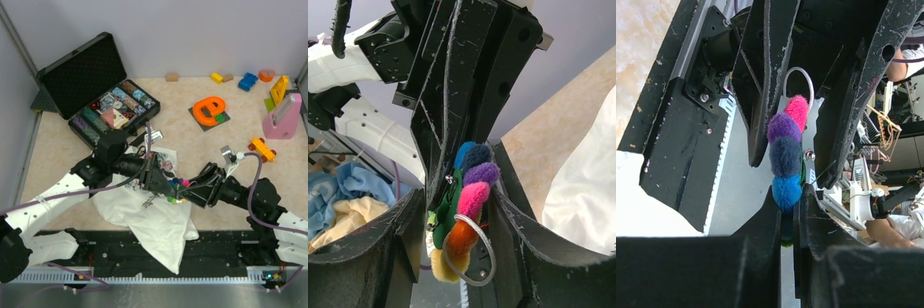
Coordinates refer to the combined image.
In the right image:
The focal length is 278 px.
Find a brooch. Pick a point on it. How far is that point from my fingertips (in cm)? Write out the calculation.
Where the fingertips would meet: pixel (793, 190), depth ≈ 14.9 cm
Brooch: pixel (786, 154), depth ≈ 12.3 cm
Forward = object depth - fingertip depth = 12.3 - 14.9 = -2.6 cm
Right of the fingertips ≈ -0.3 cm
Down from the fingertips ≈ -1.9 cm
Straight-line distance = √(forward² + right² + down²) = √((-2.6)² + (-0.3)² + (-1.9)²) = 3.2 cm
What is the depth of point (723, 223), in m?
0.460
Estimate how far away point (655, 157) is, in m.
0.362
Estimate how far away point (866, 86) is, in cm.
15.5
